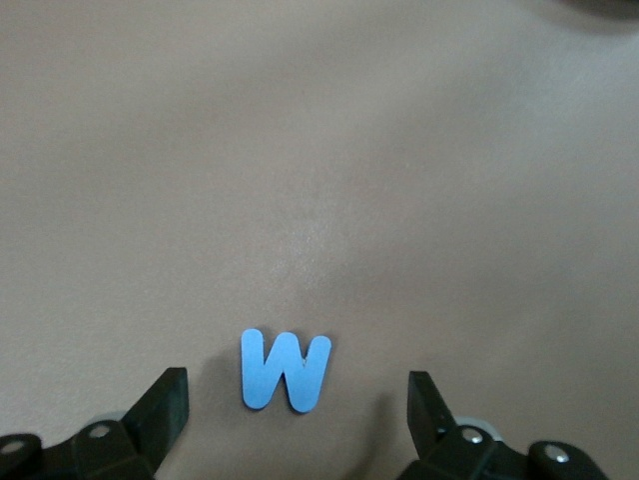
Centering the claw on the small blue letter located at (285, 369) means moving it 0.2 in to the left and 0.4 in up.
